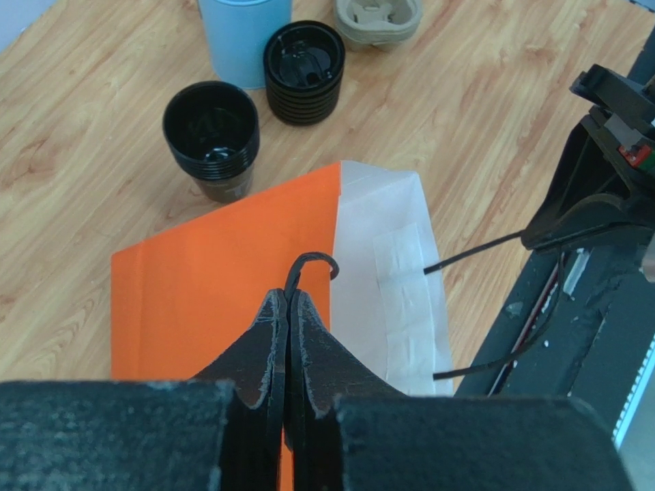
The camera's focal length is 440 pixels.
**Which of pixel (x=533, y=204) and the dark open cup located at (x=211, y=123) is the camera farther from?**
Pixel (x=533, y=204)

**What's the camera depth reading for the black lid located at (x=303, y=67)? In cm, please.**
49.4 centimetres

**Need depth of pixel (x=473, y=276) from the camera. In cm, please.**
52.4 centimetres

**Pick the nearer of pixel (x=283, y=93) and pixel (x=585, y=52).**
Pixel (x=283, y=93)

**How far away from the viewer does pixel (x=527, y=204) sit? In cm, please.**
55.8 centimetres

**How far does pixel (x=111, y=216) lie from the point of view of this shot? In cm, please.**
49.9 centimetres

**what is distance of pixel (x=452, y=209) to the camera
In cm, please.**
54.6 centimetres

**what's the real distance the black lid located at (x=303, y=67) to pixel (x=527, y=204)
In cm, please.**
31.3 centimetres

